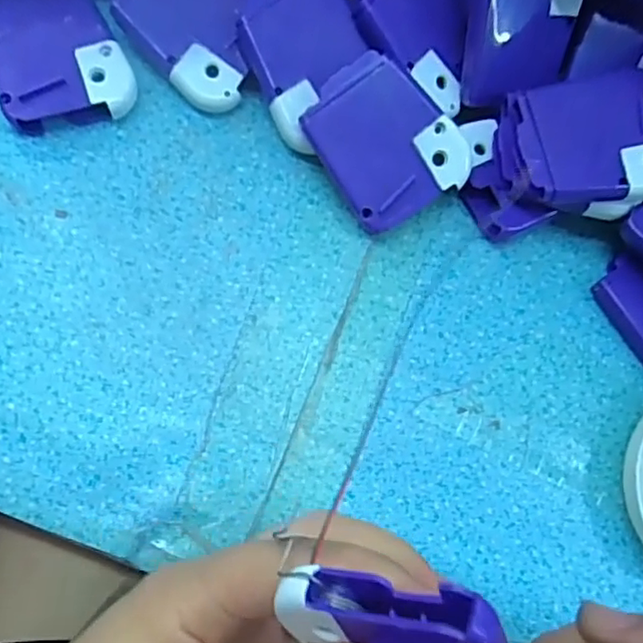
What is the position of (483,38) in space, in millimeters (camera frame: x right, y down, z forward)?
(67, -114, 269)

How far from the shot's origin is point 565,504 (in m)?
0.256

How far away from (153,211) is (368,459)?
5.40 inches

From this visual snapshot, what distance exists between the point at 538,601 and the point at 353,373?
0.406 ft

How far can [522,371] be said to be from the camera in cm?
26.8

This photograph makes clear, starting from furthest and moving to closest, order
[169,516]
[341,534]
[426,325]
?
1. [426,325]
2. [169,516]
3. [341,534]

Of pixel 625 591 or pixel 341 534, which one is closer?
pixel 341 534

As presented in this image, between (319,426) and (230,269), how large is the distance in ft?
0.248

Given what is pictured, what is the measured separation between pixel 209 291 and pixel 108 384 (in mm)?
56

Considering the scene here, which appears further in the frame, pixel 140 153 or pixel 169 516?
pixel 140 153

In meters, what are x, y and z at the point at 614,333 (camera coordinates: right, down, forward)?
(0.131, 0.006, 0.275)

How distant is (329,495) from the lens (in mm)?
249

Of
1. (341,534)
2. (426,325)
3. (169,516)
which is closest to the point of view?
(341,534)

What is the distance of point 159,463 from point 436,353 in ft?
0.407

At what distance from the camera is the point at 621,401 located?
0.268 meters

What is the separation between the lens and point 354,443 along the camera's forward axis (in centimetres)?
25.5

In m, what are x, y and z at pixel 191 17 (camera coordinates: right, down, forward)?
(-0.052, -0.121, 0.271)

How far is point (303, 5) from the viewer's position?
0.888 feet

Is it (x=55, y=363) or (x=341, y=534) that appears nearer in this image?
(x=341, y=534)

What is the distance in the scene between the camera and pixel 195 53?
0.271 meters

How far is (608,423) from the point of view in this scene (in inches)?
10.46

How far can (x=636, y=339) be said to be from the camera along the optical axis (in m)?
0.270

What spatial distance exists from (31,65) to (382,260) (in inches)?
6.25
